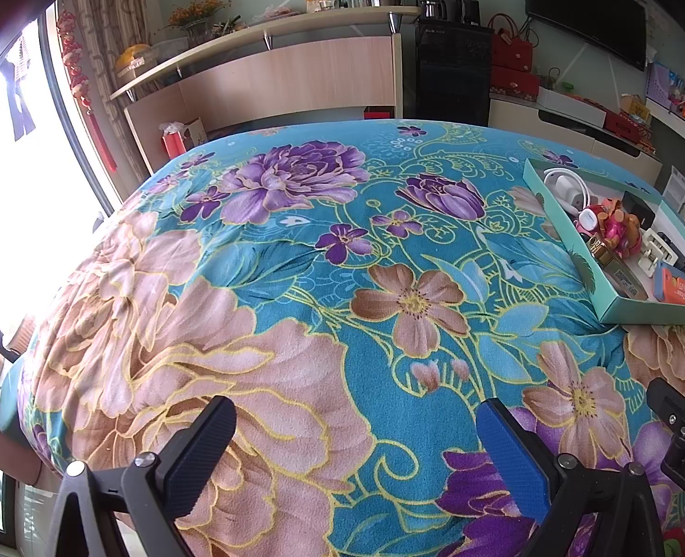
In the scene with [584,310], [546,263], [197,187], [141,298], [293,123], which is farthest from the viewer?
[293,123]

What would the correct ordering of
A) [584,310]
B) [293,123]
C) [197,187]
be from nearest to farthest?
[584,310] < [197,187] < [293,123]

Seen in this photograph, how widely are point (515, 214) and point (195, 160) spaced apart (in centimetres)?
50.6

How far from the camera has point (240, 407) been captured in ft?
0.484

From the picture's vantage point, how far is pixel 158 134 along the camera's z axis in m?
1.146

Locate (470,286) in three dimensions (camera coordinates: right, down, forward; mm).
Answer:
(90, 4, 190)

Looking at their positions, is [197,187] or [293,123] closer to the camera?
[197,187]

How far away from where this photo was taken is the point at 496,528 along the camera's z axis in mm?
84

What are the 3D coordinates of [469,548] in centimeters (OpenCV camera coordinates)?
(6.0, 12.5, 8.0)

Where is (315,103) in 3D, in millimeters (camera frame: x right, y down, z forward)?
(-151, -935, 1334)

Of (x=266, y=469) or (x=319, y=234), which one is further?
(x=319, y=234)

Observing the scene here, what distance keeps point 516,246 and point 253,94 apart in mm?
1596

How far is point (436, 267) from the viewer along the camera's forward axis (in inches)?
8.12

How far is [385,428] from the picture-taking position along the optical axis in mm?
131

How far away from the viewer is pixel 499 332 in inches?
6.33

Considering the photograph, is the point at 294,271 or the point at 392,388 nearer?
the point at 392,388

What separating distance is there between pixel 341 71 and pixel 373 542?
1.592 metres

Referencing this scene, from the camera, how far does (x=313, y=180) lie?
1.063ft

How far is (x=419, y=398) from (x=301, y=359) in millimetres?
72

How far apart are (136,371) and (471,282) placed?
25.9 centimetres

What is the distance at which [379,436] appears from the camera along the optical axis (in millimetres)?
129

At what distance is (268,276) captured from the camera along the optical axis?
0.713ft

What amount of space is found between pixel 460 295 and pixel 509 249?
0.250 ft
